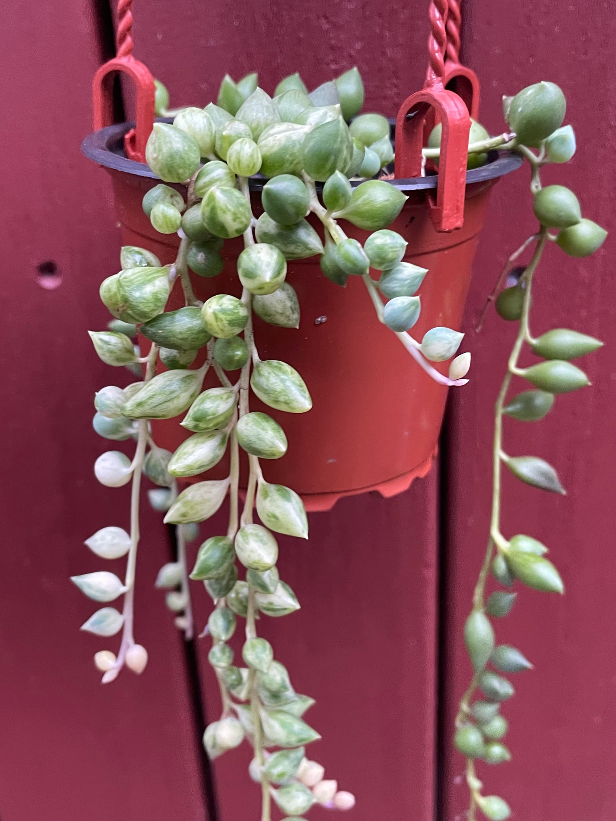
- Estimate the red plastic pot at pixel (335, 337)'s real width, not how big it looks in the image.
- 110 mm.
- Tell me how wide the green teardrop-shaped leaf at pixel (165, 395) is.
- 10 mm.
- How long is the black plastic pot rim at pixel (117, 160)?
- 104 mm.
